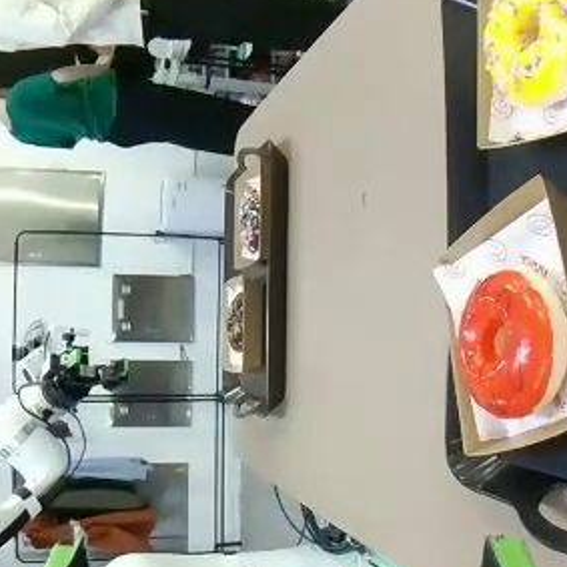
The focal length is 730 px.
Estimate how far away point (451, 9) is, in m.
0.496
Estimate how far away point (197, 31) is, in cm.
252.8
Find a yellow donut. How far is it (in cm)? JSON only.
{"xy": [541, 35], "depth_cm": 37.8}
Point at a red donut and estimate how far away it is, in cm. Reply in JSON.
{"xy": [515, 335], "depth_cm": 41.2}
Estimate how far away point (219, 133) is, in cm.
309.4
